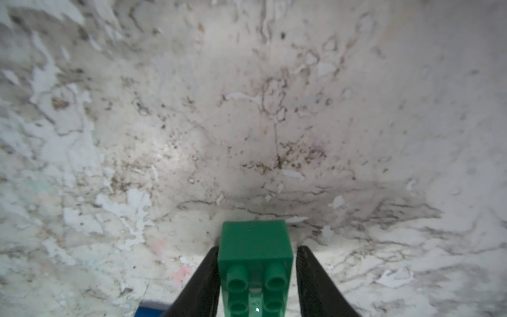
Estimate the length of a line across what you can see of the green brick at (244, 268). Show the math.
Physical size ≈ 3.1 cm
Edges: (218, 268), (291, 268)
Apparent size = 291 - 218 = 73 px
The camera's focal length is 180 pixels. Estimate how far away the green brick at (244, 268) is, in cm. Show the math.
Depth = focal length × physical size / apparent size = 180 × 3.1 / 73 = 7.6 cm
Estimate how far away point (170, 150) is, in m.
0.070
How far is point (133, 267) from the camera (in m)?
0.099
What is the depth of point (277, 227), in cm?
8.6
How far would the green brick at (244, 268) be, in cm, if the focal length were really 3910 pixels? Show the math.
Depth = focal length × physical size / apparent size = 3910 × 3.1 / 73 = 166.0 cm
